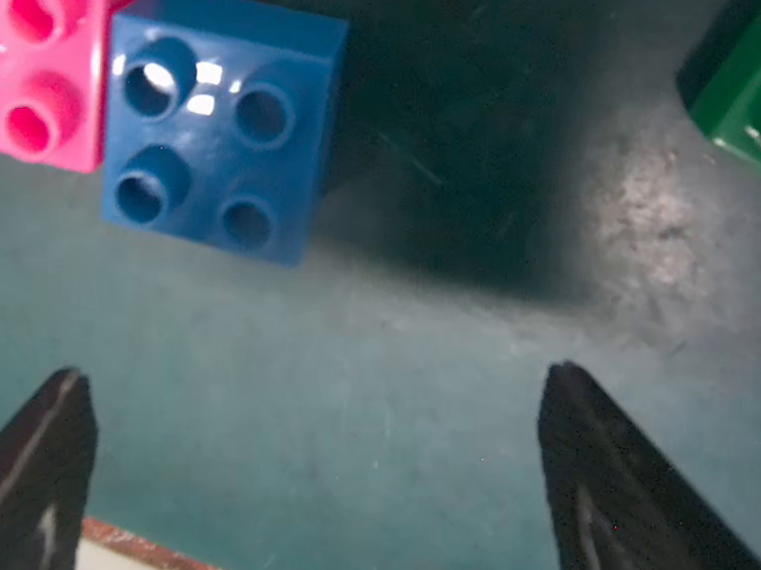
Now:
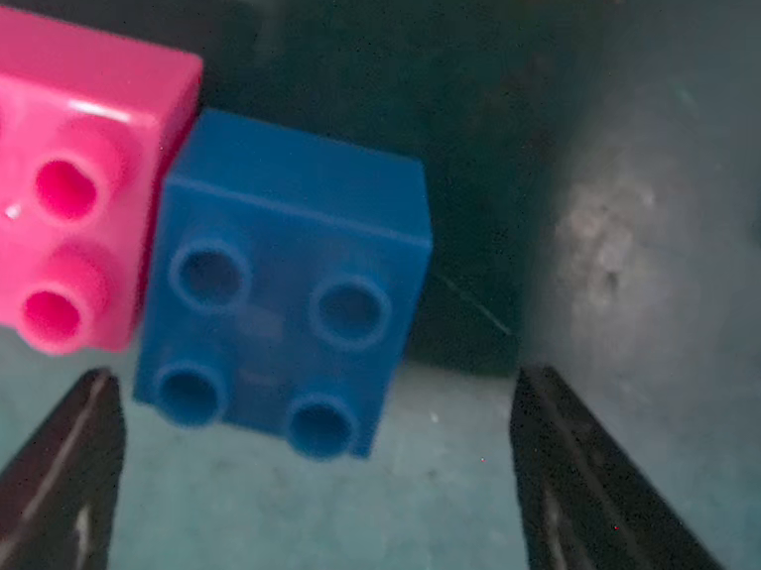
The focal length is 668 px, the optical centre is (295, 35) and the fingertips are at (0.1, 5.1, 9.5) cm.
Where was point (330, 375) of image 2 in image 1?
[251, 175]
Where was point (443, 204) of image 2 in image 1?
[367, 59]
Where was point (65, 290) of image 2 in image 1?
[36, 106]
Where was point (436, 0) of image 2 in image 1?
out of view
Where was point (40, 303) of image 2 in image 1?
[17, 118]
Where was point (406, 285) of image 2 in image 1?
[310, 96]
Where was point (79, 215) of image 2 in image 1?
[43, 38]
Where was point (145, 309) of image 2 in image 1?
[107, 135]
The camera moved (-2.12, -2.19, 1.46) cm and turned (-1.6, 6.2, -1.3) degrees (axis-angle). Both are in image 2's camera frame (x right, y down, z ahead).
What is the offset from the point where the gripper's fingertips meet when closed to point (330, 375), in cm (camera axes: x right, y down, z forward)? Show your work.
Match in image 1: (251, 175)
Lens distortion: small
With the camera's turn undone = (251, 175) rotated by (1.6, -6.2, 1.3) degrees = (175, 155)
Disparity in y = 155 - 375 = -220 px
Pixels from centre = 155 - 35 = 120 px
Depth = (focal length * move down - pixels from centre * move ahead) / disparity = (668 * (-2.19) - 120 * 1.46) / (-220) = (-1462.92 - 175.2) / (-220) = -1638.12 / (-220) = 7.4 cm
Right of the camera ≈ 0.4 cm
Down from the camera ≈ 3.5 cm
From the fingertips = (right, down, depth) - fingertips = (0.4, 3.5, 7.4) - (0.1, 5.1, 9.5) = (0.3, -1.6, -2.1) cm
Between the fingers? no
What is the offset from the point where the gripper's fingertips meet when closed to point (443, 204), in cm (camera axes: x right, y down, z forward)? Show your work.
Match in image 1: (367, 59)
Lens distortion: small
With the camera's turn undone = (367, 59) rotated by (1.6, -6.2, 1.3) degrees = (294, 41)
Disparity in y = 41 - 204 = -163 px
Pixels from centre = 41 - 35 = 6 px
Depth = (focal length * move down - pixels from centre * move ahead) / disparity = (668 * (-2.19) - 6 * 1.46) / (-163) = (-1462.92 - 8.76) / (-163) = -1471.68 / (-163) = 9.0 cm
Right of the camera ≈ 2.0 cm
Down from the camera ≈ 2.1 cm
From the fingertips = (right, down, depth) - fingertips = (2.0, 2.1, 9.0) - (0.1, 5.1, 9.5) = (1.9, -3.0, -0.5) cm
Between the fingers? no
